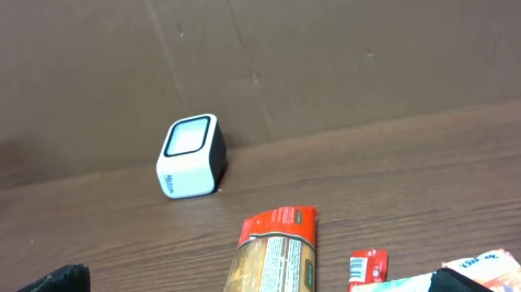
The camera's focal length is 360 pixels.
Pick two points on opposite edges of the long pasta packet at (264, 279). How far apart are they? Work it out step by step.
Real size: about 7.9 cm
Opposite edges: (227, 279), (314, 279)
Size in pixels = 314 - 227 = 87 px
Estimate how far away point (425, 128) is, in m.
0.525
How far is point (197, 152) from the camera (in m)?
0.528
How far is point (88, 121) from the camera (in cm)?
73.3
